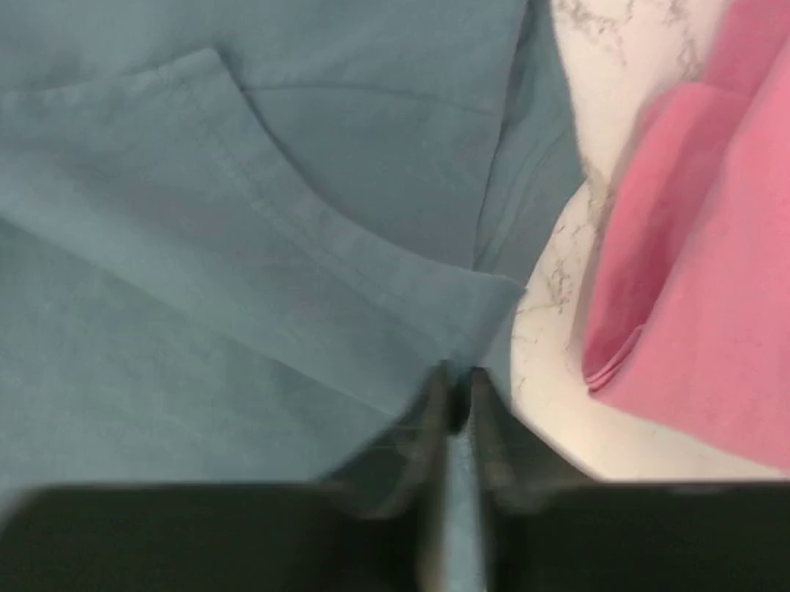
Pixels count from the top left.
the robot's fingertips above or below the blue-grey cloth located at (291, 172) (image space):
Below.
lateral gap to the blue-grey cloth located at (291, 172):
Left: 2.8 inches.
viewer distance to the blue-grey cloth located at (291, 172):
9.3 inches.
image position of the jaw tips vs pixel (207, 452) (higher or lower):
Higher.
